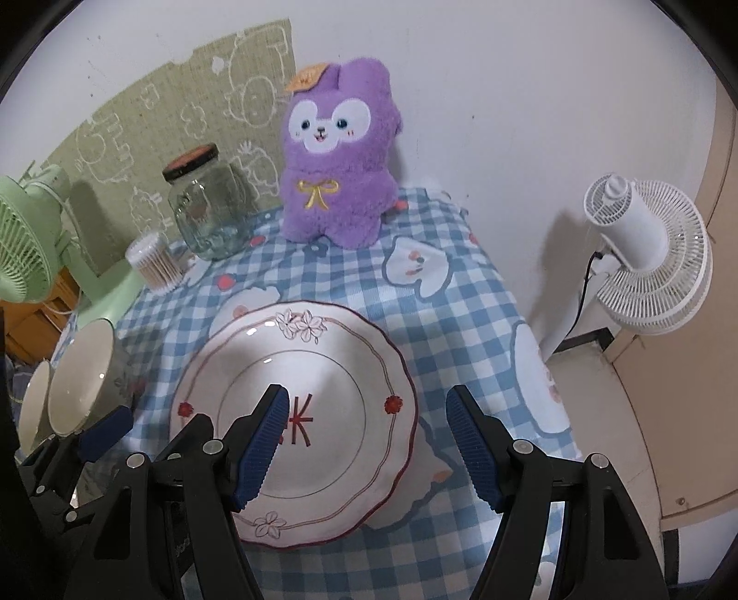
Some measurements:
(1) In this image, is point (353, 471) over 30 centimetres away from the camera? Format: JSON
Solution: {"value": false}
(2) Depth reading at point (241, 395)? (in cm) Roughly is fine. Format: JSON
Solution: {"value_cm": 20}
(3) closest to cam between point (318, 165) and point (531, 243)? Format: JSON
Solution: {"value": "point (318, 165)"}
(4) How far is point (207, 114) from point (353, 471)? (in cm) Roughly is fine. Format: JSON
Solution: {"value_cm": 42}
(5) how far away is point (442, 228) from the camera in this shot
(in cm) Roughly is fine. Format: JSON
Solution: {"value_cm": 31}
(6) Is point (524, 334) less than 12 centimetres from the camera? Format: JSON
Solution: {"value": false}
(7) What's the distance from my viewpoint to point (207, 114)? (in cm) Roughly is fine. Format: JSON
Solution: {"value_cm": 25}
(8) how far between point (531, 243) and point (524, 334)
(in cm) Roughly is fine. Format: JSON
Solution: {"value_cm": 39}
